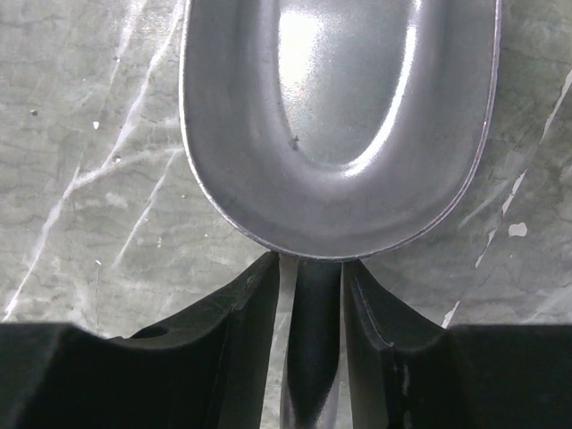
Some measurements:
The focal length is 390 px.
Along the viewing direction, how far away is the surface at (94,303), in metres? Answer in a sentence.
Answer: The camera sees the surface at (94,303) at a depth of 0.179 meters.
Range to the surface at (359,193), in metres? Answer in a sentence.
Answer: From the lens, the surface at (359,193) is about 0.133 meters away.
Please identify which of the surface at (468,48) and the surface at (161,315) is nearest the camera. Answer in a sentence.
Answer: Of the surface at (468,48) and the surface at (161,315), nearest the camera position is the surface at (468,48).
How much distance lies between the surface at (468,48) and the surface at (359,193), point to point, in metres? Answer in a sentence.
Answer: Between the surface at (468,48) and the surface at (359,193), the distance is 0.055 meters.
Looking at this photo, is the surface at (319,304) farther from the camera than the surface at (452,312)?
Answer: nope
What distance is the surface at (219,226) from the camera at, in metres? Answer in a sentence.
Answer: Along the camera's viewing axis, the surface at (219,226) is 0.158 meters out.
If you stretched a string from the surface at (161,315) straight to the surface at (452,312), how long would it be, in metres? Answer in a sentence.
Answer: A string stretched from the surface at (161,315) to the surface at (452,312) would measure 0.126 meters.
